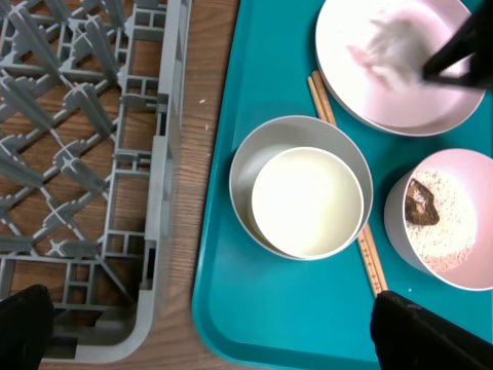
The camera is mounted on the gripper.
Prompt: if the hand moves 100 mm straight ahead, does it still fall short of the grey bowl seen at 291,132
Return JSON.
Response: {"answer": true}

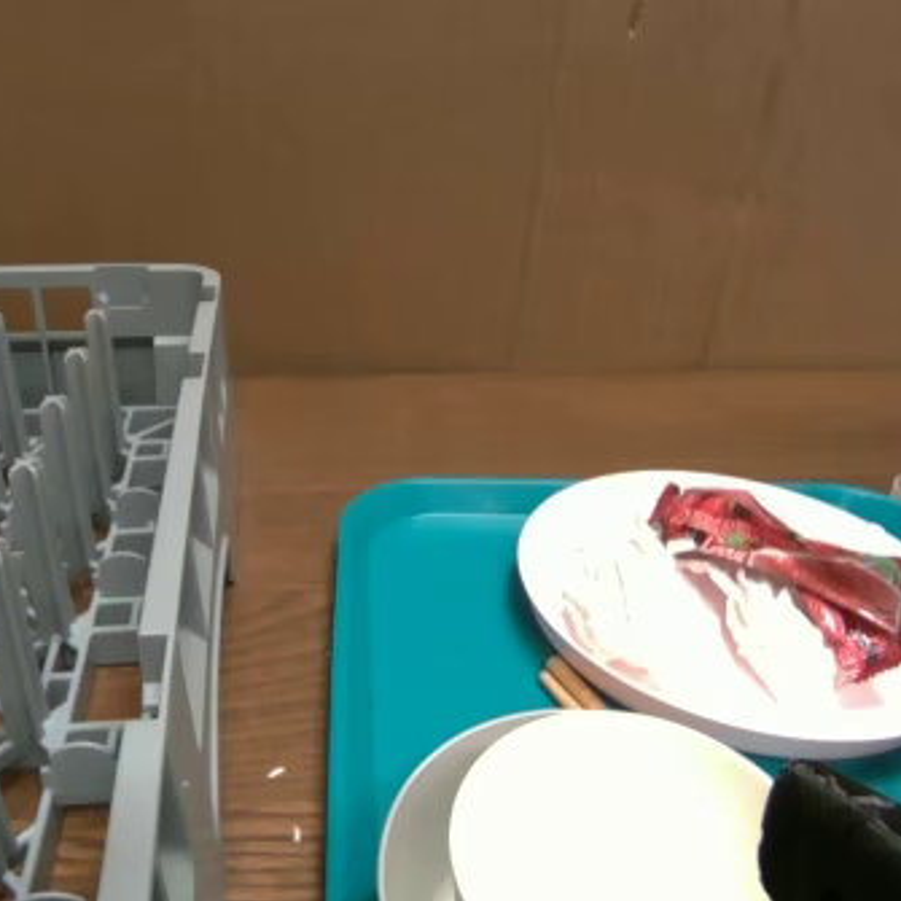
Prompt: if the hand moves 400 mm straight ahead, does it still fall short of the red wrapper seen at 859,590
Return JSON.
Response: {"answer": false}

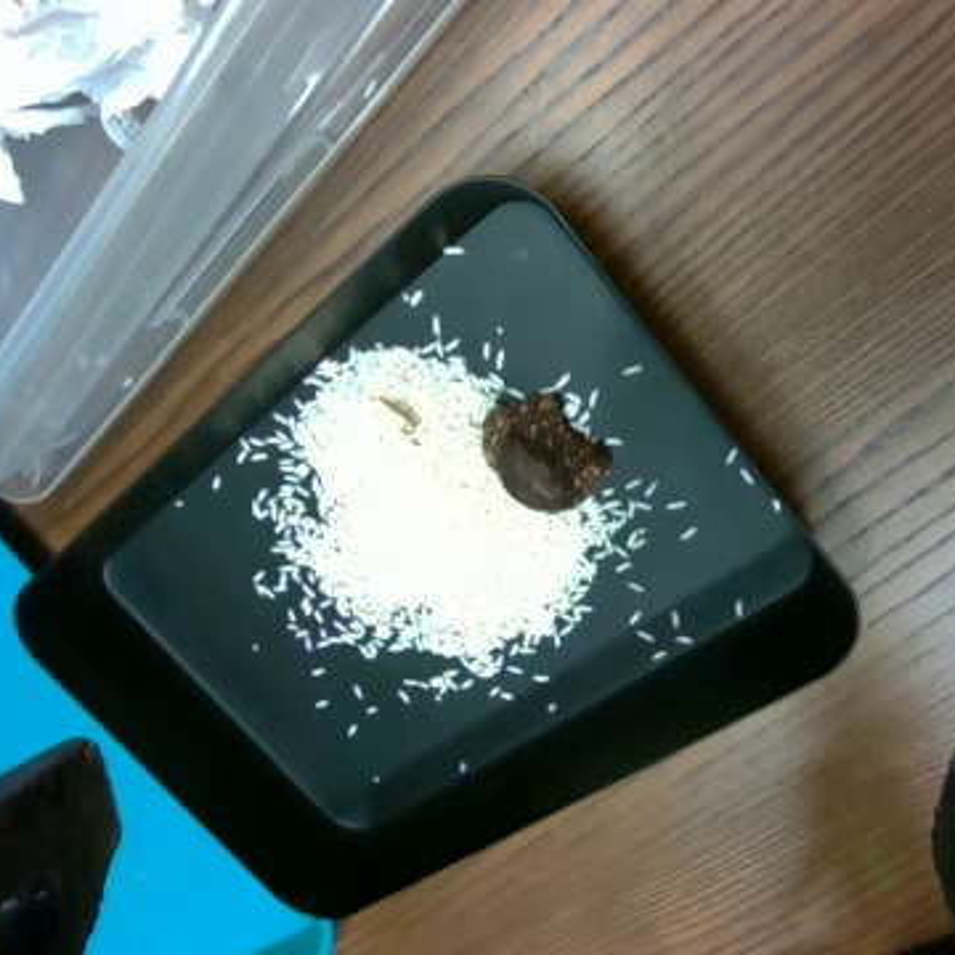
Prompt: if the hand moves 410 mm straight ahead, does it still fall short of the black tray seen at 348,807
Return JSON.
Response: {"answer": false}

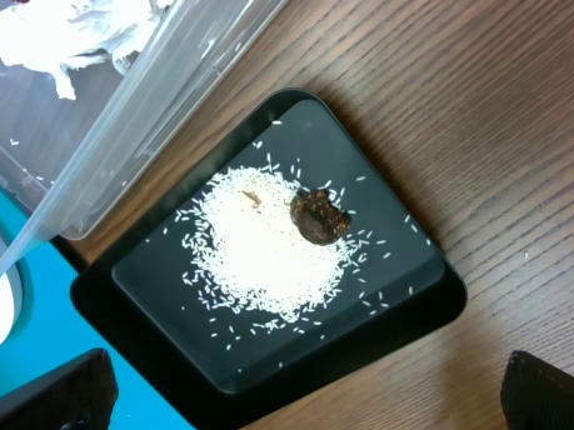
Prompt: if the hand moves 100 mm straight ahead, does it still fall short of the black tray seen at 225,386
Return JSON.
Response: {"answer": true}

